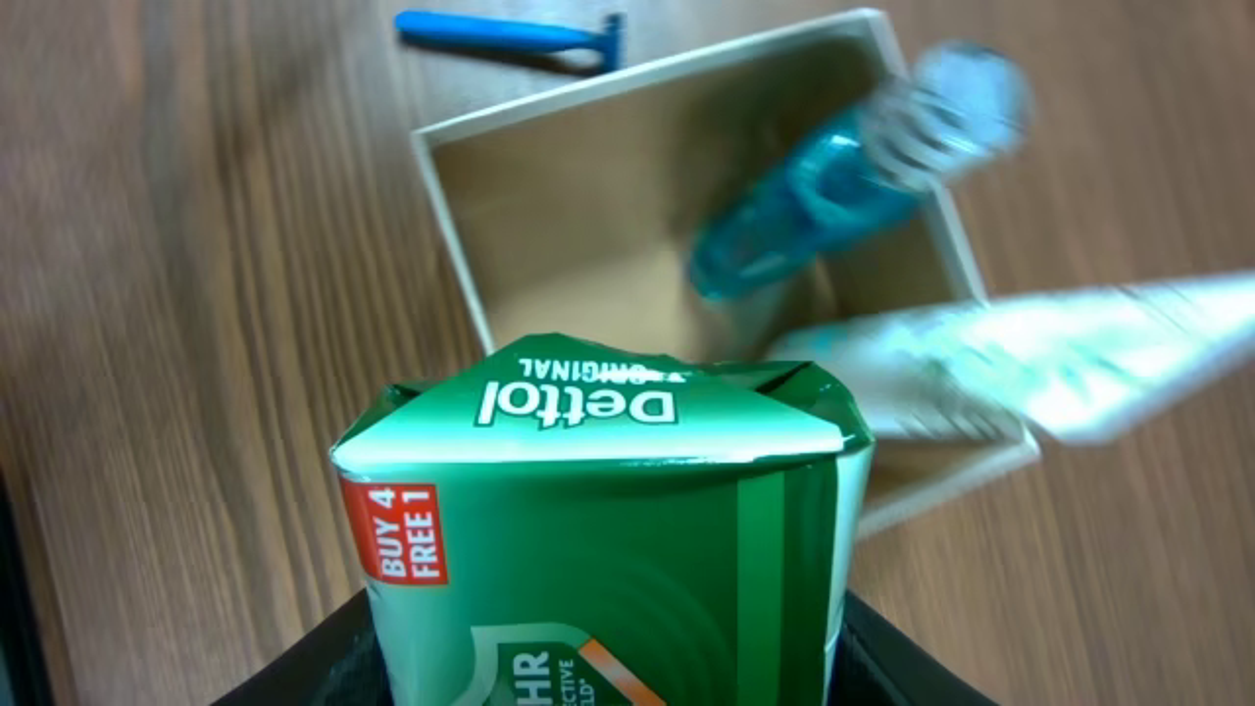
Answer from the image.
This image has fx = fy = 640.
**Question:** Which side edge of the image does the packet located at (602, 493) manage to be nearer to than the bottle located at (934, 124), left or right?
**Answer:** left

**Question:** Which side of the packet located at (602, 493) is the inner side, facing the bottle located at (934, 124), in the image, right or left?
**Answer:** right

